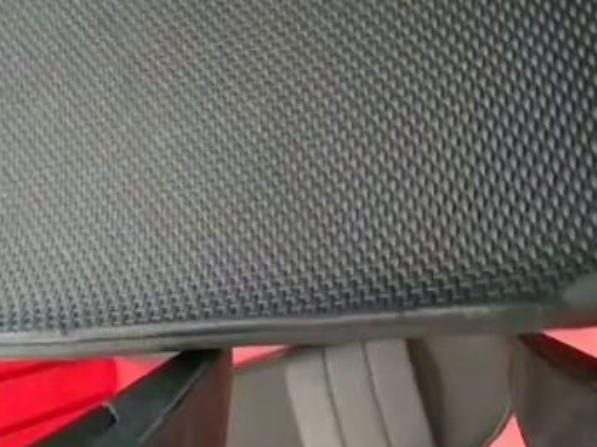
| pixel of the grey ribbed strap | [355, 426] |
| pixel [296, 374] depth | 337 millimetres. |
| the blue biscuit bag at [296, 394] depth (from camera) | No blue biscuit bag in view. |
